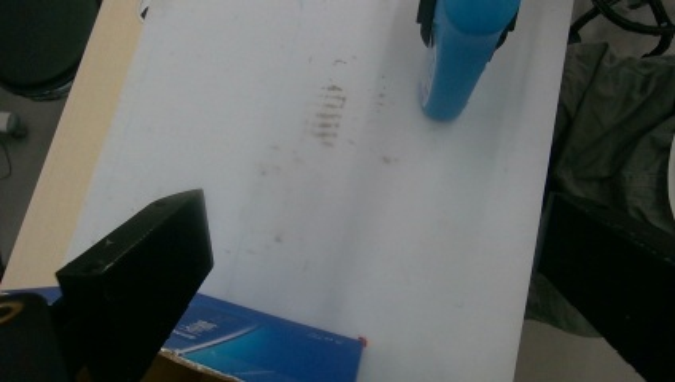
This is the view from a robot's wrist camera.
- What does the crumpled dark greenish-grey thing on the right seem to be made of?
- It seems to be made of fabric.
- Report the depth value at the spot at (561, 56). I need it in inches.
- 14.6 inches.
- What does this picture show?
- It shows a smudged white work surface seen between two black gripper fingers, with a blue object near the top and a blue printed box-like item at the bottom.
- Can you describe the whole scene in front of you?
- I'm looking down at a white surface with some brownish smudges on it and a pale wood-coloured strip along the left. A blue object with black parts is near the top, and something blue and box-like with a printed design is at the bottom. Two dark gripper fingers reach in from the sides, and dark greenish-grey fabric lies beyond the right edge of the surface.
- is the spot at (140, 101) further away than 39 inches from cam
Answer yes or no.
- No.
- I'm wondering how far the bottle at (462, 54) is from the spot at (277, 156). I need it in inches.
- 8.6 inches.
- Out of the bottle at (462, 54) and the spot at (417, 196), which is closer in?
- The bottle at (462, 54).
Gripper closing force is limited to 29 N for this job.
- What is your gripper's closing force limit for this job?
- 29 N
